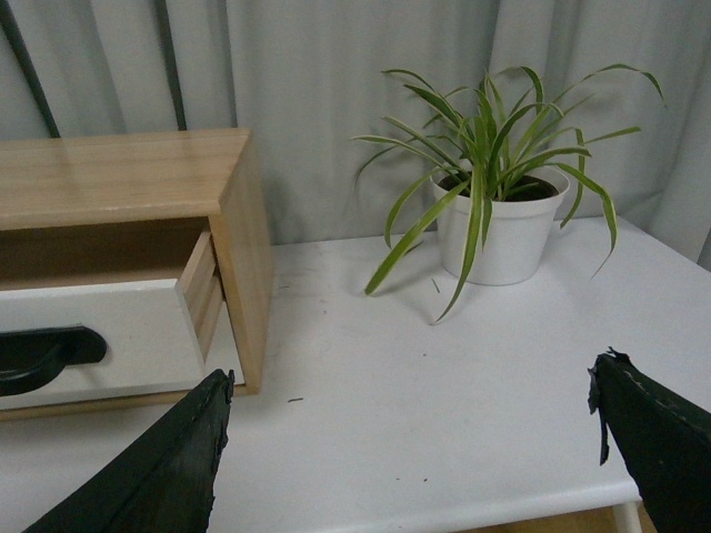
How far away does the spot at pixel 301,353 sit from the point where this was shot in inches? Answer: 19.8
Of the spot at pixel 507,169 and the spot at pixel 367,479, which is a longer way from the camera? Answer: spot at pixel 507,169
For this image, determine the depth of the spot at pixel 486,463. I need it in inches. Answer: 14.7
farther from camera: the spot at pixel 148,40 or the spot at pixel 351,490? Answer: spot at pixel 148,40
More than 10 inches between the camera and the spot at pixel 657,26? Answer: yes
How far is it from the spot at pixel 507,169 over to the spot at pixel 148,40 in inches? Answer: 19.0
Estimate how far the spot at pixel 657,26 lies from the spot at pixel 351,490 in the physical scene. I need it in inches. Answer: 27.7
